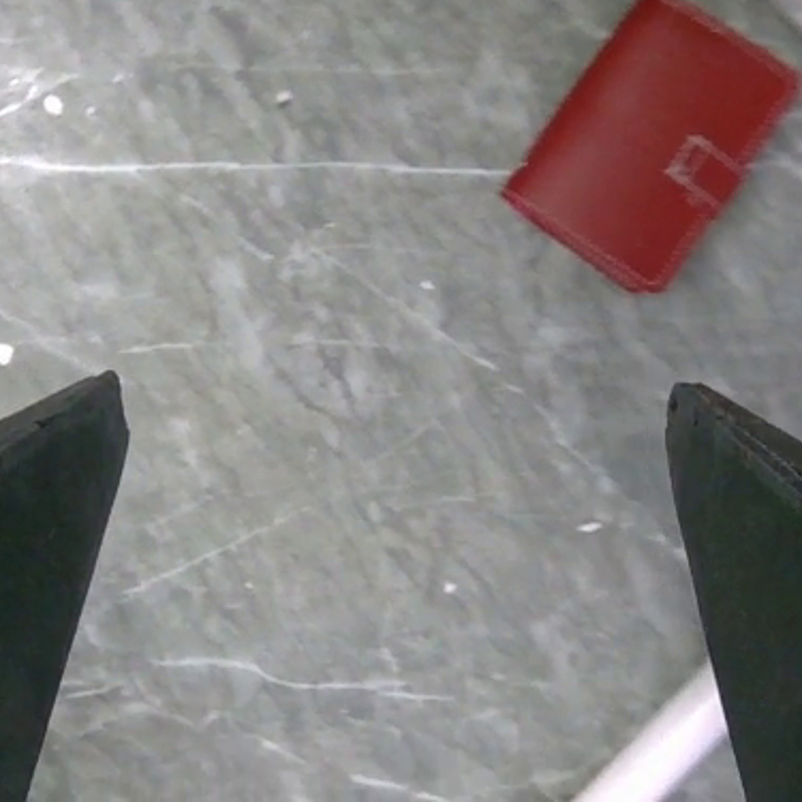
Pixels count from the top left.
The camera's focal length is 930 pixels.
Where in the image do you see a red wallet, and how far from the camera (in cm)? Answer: column 653, row 140, 36.7 cm
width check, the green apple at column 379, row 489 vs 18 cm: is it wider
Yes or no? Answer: no green apple in this image
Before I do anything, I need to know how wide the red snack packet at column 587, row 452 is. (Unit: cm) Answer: red snack packet not found
